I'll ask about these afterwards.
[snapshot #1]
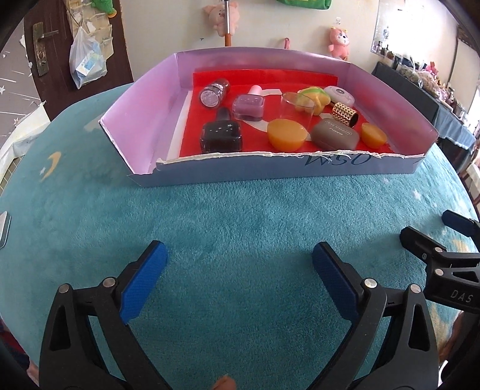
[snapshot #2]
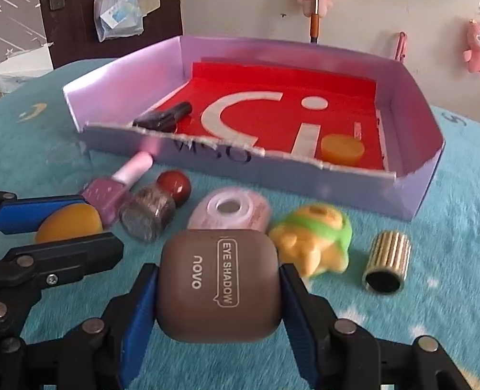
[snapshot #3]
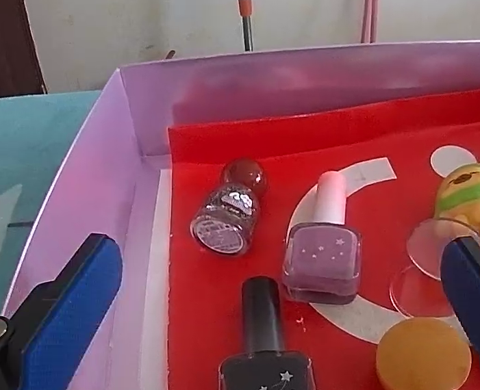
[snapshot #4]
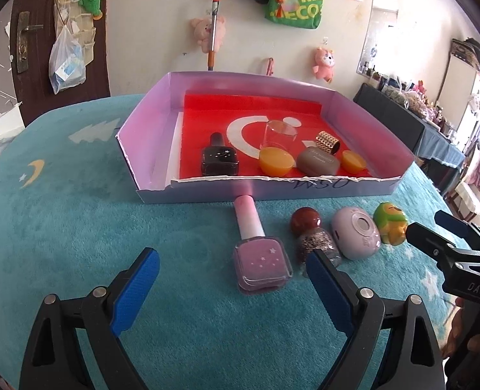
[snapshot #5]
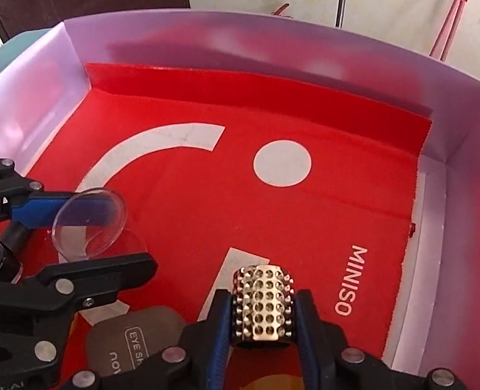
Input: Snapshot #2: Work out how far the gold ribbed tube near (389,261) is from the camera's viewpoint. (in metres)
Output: around 0.138 metres
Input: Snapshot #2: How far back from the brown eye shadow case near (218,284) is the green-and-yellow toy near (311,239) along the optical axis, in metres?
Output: around 0.036 metres
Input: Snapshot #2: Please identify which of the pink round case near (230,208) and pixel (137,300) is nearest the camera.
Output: pixel (137,300)
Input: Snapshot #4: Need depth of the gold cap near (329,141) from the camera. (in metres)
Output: around 0.242 metres
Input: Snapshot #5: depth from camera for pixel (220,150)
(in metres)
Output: around 0.178 metres
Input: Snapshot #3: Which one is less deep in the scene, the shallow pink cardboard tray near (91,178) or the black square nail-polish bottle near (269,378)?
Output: the black square nail-polish bottle
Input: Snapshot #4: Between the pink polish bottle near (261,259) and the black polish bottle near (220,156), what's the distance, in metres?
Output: around 0.102 metres
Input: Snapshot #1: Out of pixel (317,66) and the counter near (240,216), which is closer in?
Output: the counter near (240,216)
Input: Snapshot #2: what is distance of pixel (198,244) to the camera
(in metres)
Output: around 0.117 metres
